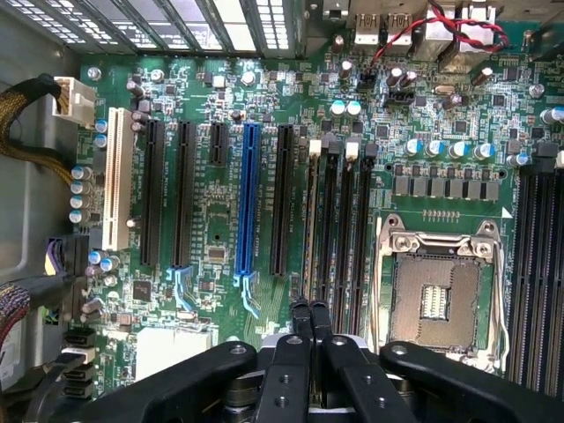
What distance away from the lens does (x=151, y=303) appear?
0.731 ft

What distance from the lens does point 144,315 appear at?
0.223 m

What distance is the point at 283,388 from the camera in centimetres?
8.1

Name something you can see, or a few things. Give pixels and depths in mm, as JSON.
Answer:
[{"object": "thin strip", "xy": [310, 220], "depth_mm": 210}, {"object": "open CPU socket", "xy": [436, 300], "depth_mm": 207}]

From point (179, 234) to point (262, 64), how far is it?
11.7 cm

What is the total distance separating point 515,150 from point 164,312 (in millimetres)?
237

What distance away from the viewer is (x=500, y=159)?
0.669ft

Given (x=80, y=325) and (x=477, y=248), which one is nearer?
(x=477, y=248)

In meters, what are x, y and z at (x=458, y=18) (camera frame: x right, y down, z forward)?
(0.091, -0.101, 0.176)

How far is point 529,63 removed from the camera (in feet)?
0.666

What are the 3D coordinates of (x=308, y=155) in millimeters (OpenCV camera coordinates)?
(17, -37, 212)

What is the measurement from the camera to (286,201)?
21.0 centimetres

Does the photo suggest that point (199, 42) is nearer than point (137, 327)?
Yes

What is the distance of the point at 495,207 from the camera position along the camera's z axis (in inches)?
8.05

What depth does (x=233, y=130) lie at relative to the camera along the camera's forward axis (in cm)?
21.6

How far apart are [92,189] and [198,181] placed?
0.228ft

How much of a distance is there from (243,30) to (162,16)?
0.041 m
